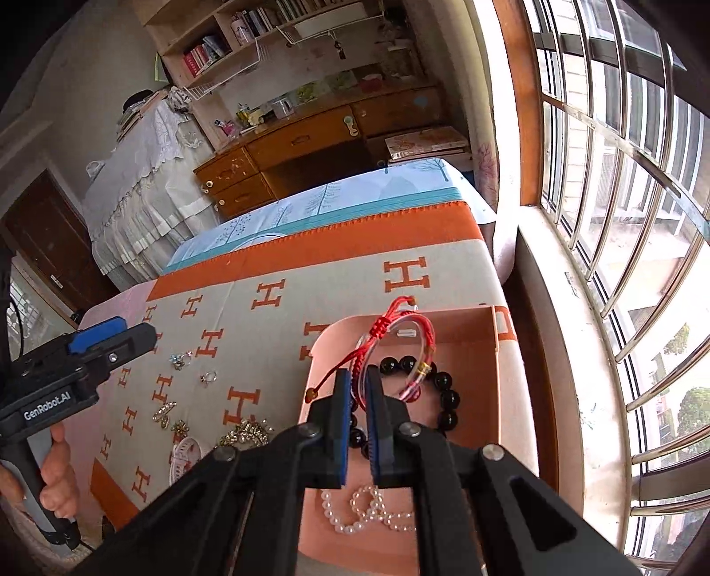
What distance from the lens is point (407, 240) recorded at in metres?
0.308

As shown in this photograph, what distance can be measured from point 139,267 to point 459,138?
6.654 feet

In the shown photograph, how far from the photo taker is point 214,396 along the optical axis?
0.872ft

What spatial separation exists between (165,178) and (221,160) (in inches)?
14.36

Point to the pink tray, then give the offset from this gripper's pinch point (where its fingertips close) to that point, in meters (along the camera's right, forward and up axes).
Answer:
(466, 439), offset (0.077, 0.034, -0.058)

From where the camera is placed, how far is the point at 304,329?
11.00 inches

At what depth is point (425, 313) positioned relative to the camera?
7.32 inches

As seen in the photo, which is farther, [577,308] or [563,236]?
[563,236]

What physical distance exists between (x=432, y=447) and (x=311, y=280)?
0.895ft

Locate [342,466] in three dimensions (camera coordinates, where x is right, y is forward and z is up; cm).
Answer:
(-0.4, 6.9, -4.7)

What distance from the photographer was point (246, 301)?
34.5cm

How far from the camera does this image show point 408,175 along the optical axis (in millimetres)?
407

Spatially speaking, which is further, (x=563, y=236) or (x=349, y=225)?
(x=563, y=236)

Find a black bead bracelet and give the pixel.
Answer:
(446,392)

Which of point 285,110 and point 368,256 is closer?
point 368,256

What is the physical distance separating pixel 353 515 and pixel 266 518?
0.151 metres

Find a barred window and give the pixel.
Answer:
(621,222)

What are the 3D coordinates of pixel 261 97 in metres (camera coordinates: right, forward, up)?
(-0.551, 1.170, 1.215)

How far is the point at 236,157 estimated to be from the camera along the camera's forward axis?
1.014 meters

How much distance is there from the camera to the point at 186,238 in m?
1.302

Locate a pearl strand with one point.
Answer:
[364, 510]
